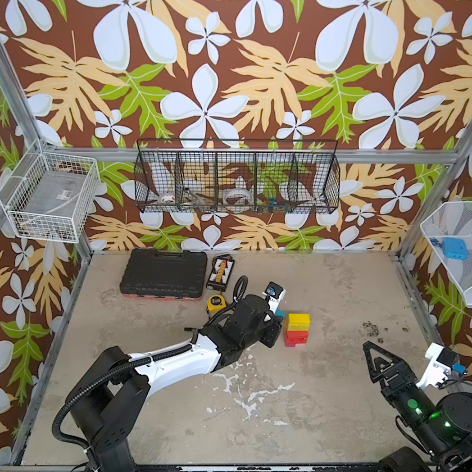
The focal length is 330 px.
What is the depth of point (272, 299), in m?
0.748
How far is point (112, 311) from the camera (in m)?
1.080
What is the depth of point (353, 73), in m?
0.800
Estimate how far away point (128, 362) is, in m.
0.494
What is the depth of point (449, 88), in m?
0.826
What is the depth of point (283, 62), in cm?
78.0
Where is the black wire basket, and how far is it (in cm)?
(205, 175), 100.6 cm
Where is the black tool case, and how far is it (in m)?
(154, 274), 1.105 m
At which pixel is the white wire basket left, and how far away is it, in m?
(49, 196), 0.869 m
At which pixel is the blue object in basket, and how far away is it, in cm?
(453, 247), 87.8 cm
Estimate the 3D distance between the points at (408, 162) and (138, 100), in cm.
78.8
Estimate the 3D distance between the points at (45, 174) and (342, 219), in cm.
94.8
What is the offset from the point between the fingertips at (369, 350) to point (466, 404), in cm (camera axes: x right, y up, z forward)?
6.8, -4.5, -18.0
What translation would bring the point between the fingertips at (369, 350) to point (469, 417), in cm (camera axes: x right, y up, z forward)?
6.2, -5.9, -19.3
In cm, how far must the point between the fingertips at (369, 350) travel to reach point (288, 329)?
29.6
